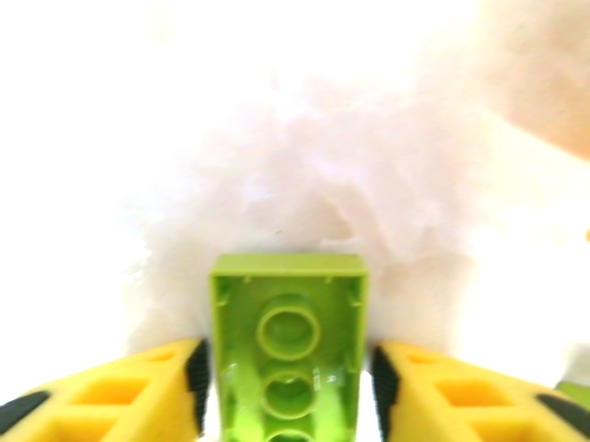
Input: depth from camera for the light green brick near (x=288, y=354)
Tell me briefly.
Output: I'd estimate 8 cm.
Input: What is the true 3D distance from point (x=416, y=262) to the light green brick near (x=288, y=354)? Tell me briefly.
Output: Roughly 4 cm in a straight line.
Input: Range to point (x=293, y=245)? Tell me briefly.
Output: It's about 8 cm away.
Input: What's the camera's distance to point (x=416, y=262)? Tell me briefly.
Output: 9 cm or so.
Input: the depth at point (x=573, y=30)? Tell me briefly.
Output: Estimated at 7 cm.
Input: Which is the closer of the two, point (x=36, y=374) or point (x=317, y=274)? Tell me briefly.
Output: Going with point (x=317, y=274).
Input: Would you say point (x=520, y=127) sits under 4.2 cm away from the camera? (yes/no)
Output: No.
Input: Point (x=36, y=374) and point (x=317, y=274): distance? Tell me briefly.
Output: approx 8 cm
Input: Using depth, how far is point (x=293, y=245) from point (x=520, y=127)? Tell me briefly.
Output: The distance is about 6 cm.
